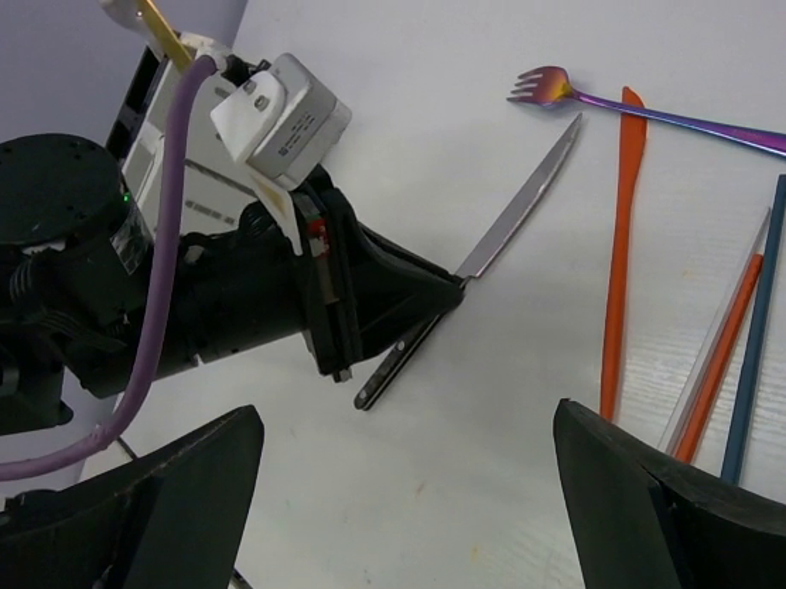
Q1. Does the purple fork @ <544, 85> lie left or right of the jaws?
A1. Right.

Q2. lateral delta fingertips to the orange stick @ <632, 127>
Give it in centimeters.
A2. 11.5 cm to the right.

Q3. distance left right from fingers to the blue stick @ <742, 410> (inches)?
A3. 5.2 in to the right.

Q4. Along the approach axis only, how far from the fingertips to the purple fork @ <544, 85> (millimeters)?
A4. 243 mm.

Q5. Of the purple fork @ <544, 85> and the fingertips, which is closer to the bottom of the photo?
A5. The fingertips.

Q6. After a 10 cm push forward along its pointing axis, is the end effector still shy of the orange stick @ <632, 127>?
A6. Yes.

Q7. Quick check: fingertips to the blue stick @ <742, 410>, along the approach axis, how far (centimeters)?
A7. 4.2 cm.

